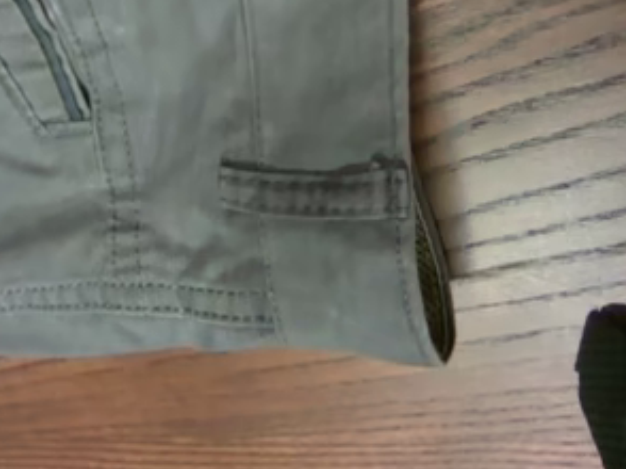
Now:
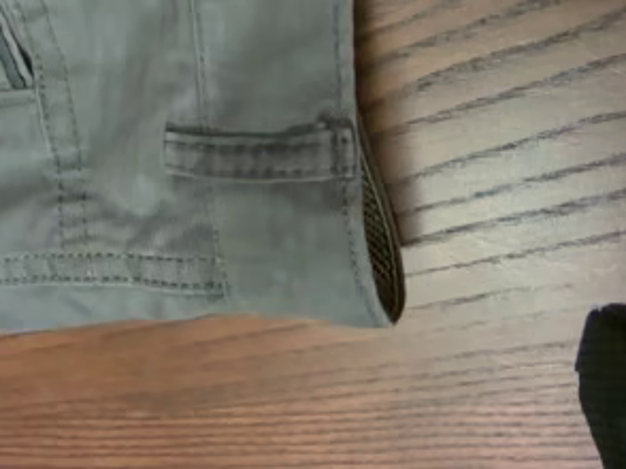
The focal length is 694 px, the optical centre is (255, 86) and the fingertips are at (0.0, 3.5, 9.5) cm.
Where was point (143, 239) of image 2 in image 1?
[195, 271]
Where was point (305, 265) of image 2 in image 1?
[357, 303]
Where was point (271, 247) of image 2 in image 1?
[323, 284]
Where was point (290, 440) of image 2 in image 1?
out of view
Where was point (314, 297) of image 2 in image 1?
[364, 334]
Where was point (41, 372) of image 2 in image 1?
[87, 395]
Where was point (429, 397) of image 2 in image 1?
[478, 433]
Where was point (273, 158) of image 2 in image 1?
[327, 196]
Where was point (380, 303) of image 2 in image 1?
[431, 343]
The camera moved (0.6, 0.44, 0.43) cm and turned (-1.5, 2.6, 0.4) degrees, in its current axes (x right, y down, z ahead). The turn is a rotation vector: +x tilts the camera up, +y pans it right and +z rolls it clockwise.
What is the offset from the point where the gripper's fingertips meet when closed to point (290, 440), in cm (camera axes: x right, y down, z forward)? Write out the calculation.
Same point in image 1: out of view, so can't triangulate
Depth by eye ≈ 22.0 cm
Right of the camera = (x − centre x) × depth ÷ focal length = (290 − 255) × 22.0 ÷ 694 = 1.1 cm
Down from the camera = (y − centre y) × depth ÷ focal length = (440 − 86) × 22.0 ÷ 694 = 11.2 cm
From the fingertips = (right, down, depth) − fingertips = (1.1, 11.2, 22.0) − (0.0, 3.5, 9.5) = (1.1, 7.7, 12.5) cm
Between the fingers? no
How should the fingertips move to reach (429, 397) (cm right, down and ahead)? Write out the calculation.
Same point in image 1: (478, 433)
Lens distortion: small, but the point shifts too little to triangulate reliably
Depth by eye ≈ 19.3 cm
Right of the camera = (x − centre x) × depth ÷ focal length = (429 − 255) × 19.3 ÷ 694 = 4.8 cm
Down from the camera = (y − centre y) × depth ÷ focal length = (397 − 86) × 19.3 ÷ 694 = 8.6 cm
From the fingertips = (right, down, depth) − fingertips = (4.8, 8.6, 19.3) − (0.0, 3.5, 9.5) = (4.8, 5.1, 9.8) cm
Between the fingers? no
